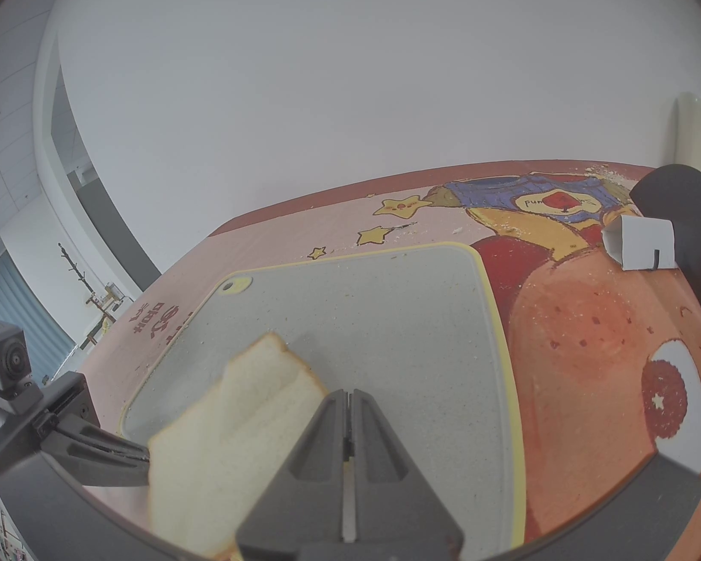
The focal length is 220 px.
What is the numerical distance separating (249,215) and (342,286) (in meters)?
0.450

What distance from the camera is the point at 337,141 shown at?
0.369 meters

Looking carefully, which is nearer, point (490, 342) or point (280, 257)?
point (490, 342)

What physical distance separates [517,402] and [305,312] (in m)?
0.131

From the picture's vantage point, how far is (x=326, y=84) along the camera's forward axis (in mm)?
306

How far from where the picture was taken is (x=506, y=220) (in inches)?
6.56

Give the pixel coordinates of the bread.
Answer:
(232, 433)

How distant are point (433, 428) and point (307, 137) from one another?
18.34 inches

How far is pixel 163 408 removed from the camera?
0.115 metres

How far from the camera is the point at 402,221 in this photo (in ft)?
0.721

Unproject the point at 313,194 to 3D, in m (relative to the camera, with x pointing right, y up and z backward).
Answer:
(-0.076, 0.177, -0.439)

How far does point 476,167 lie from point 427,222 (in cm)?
19.4

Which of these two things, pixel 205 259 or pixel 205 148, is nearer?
pixel 205 259

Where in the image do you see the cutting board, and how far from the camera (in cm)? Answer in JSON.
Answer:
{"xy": [403, 321], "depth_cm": 11.9}

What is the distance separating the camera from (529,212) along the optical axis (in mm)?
165

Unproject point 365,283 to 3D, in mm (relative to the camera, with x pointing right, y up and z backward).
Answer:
(11, -2, -156)

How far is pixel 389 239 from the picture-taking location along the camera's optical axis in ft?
0.650

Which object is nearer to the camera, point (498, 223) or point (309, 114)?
point (498, 223)

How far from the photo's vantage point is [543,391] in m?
0.068
